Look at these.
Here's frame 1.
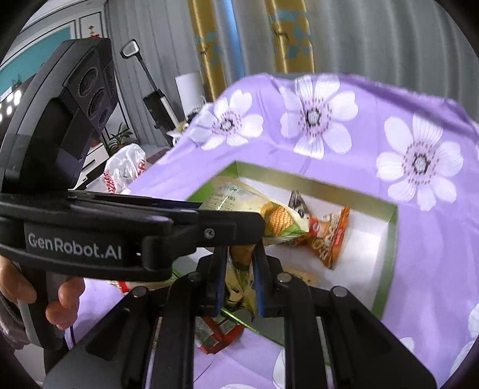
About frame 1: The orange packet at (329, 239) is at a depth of 19.7 centimetres.
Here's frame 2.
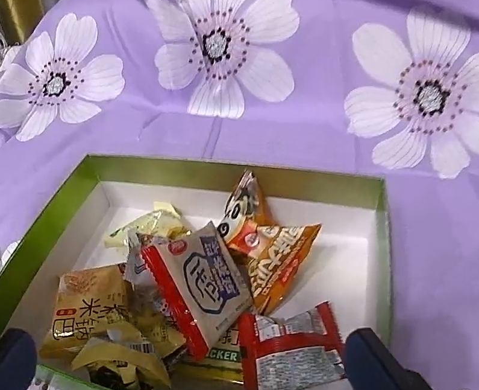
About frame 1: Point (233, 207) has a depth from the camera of 11.8 centimetres.
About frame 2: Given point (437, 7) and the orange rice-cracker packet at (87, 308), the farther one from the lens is point (437, 7).
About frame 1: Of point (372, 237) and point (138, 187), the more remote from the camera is point (138, 187).
